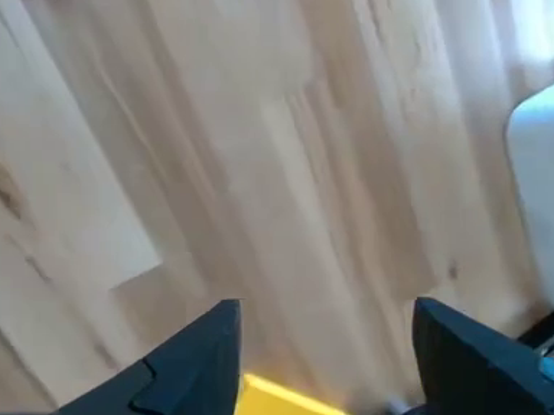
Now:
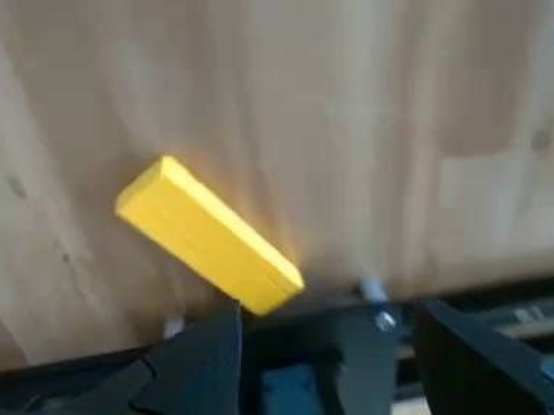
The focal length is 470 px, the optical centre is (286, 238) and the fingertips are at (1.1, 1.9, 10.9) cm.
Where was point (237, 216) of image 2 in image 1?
[296, 394]
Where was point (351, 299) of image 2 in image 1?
out of view
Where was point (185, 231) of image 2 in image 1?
out of view
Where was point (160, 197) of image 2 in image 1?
[250, 400]
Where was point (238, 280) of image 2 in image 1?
out of view
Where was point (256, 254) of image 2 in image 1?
[314, 413]
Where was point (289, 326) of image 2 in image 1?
out of view
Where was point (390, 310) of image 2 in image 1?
out of view
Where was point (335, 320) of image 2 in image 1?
out of view
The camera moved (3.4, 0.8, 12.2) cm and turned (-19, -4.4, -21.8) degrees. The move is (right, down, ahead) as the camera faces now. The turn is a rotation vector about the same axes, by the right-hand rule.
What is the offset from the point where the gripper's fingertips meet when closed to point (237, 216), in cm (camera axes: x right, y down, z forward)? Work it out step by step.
Same point in image 1: (296, 394)
Lens distortion: small
With the camera's turn undone = (296, 394) rotated by (19, 4.4, 21.8) degrees = (303, 236)
Disparity in x = 303 − 237 = 66 px
Pixels from centre = 303 − 286 = 17 px
Depth = (focal length × move right − pixels from centre × move ahead) ÷ disparity = (470 × 3.4 − 17 × 12.2) ÷ 66 = (1598 − 207.4) ÷ 66 = 1390.6 ÷ 66 = 21.1 cm
Right of the camera = (x − centre x) × depth ÷ focal length = (237 − 286) × 21.1 ÷ 470 = -2.2 cm
Down from the camera = (y − centre y) × depth ÷ focal length = (216 − 238) × 21.1 ÷ 470 = -1.0 cm
From the fingertips = (right, down, depth) − fingertips = (-2.2, -1.0, 21.1) − (1.1, 1.9, 10.9) = (-3.3, -2.9, 10.2) cm
Is that point where the fingertips would close? no
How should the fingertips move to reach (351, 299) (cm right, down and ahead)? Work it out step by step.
Same point in image 1: out of view, so can't triangulate
Depth ≈ 25.7 cm
Right of the camera = (x − centre x) × depth ÷ focal length = (351 − 286) × 25.7 ÷ 470 = 3.6 cm
Down from the camera = (y − centre y) × depth ÷ focal length = (299 − 238) × 25.7 ÷ 470 = 3.3 cm
From the fingertips = (right, down, depth) − fingertips = (3.6, 3.3, 25.7) − (1.1, 1.9, 10.9) = (2.5, 1.4, 14.8) cm
Is that point where the fingertips would close? no
